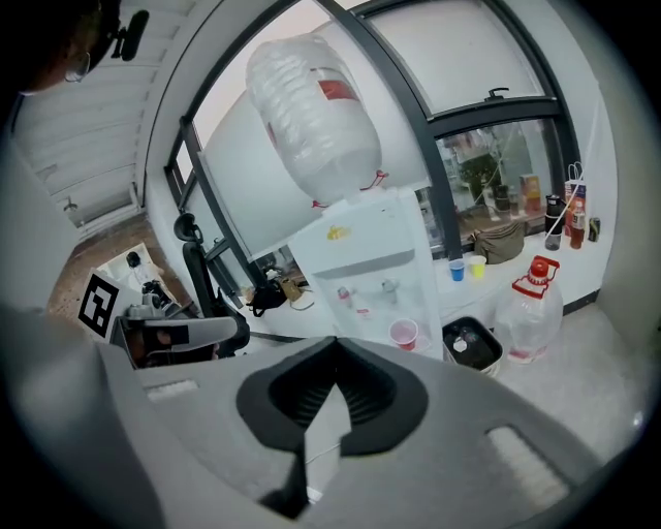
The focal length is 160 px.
Of pixel 258,263 and pixel 268,246, the lower depth value goes to pixel 268,246.
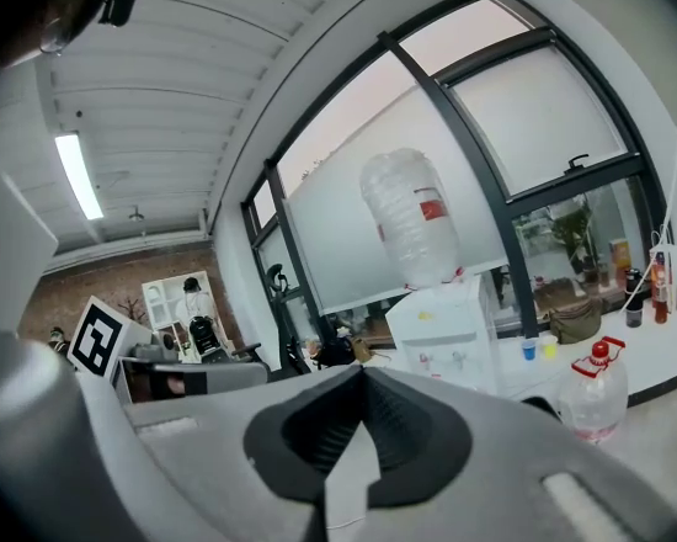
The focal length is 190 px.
Of the dispenser at 447,329 and pixel 366,105, the lower depth value goes to the dispenser at 447,329.
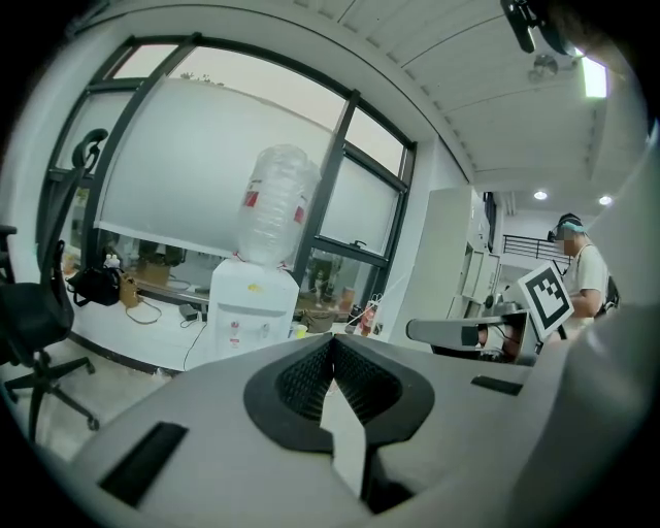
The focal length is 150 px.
Of pixel 452,245 and pixel 276,283, the lower depth value goes to pixel 276,283.
